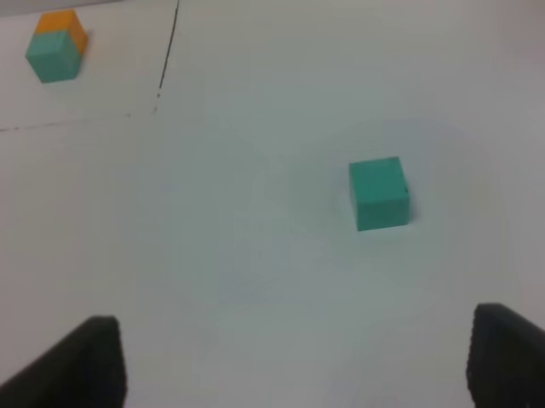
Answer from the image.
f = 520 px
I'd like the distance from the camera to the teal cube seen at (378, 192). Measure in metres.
Roughly 0.396 m.
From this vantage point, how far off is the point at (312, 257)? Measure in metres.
0.409 m or so.
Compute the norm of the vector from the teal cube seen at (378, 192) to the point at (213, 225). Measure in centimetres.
roughly 14.2 cm
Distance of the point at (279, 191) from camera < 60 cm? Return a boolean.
true
